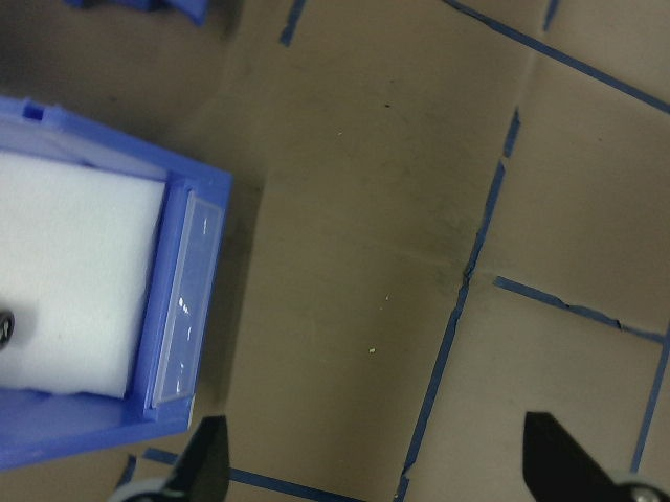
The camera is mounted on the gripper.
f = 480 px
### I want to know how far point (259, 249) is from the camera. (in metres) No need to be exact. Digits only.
0.43

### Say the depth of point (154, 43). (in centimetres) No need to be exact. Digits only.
42

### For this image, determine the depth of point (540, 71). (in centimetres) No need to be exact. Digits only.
48

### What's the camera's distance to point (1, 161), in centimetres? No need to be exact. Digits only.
36

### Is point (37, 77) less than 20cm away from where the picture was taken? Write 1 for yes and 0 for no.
0

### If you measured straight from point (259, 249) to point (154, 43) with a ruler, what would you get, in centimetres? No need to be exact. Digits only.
20

